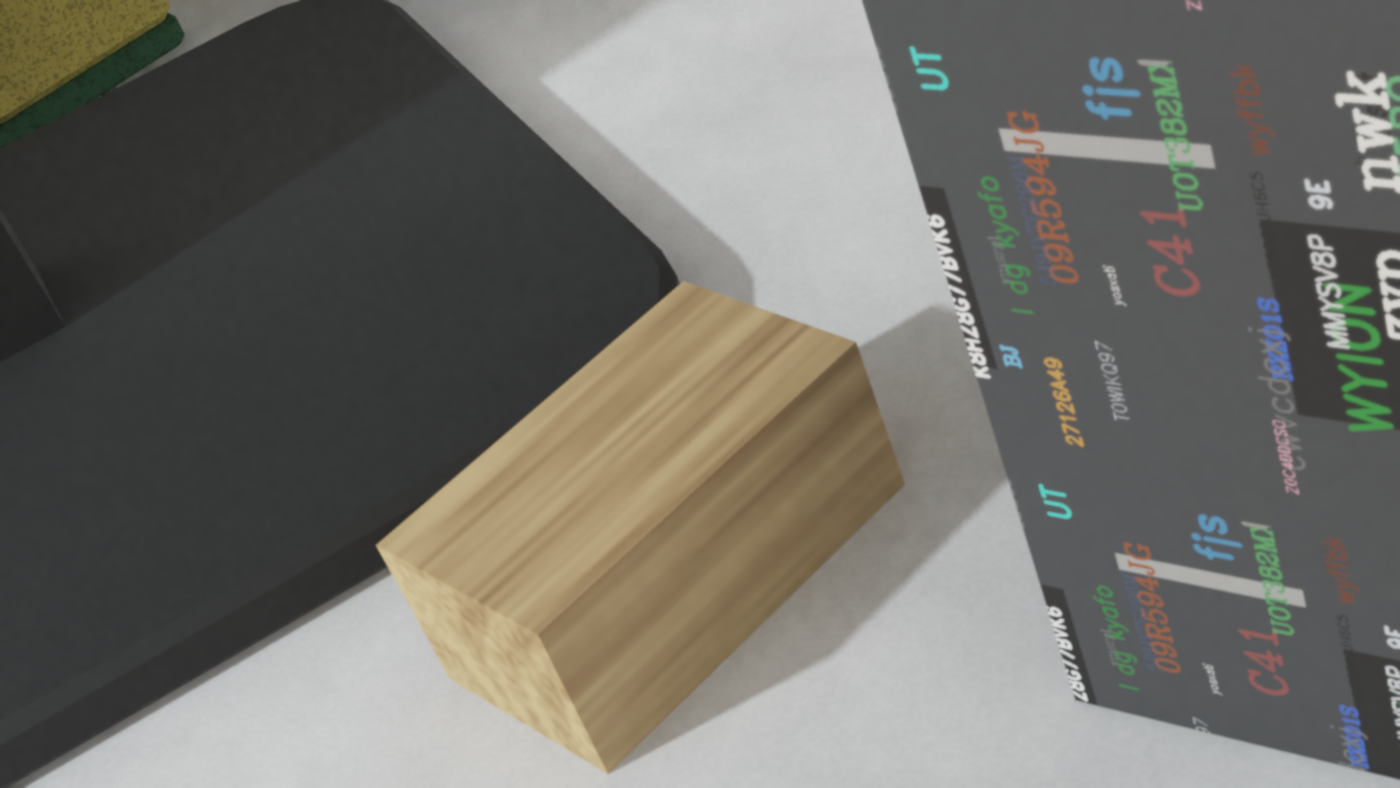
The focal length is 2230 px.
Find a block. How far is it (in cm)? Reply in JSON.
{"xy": [646, 519], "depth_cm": 26.0}
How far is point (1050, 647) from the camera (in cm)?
25.8
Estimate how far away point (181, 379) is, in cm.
34.3
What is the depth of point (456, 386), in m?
0.319
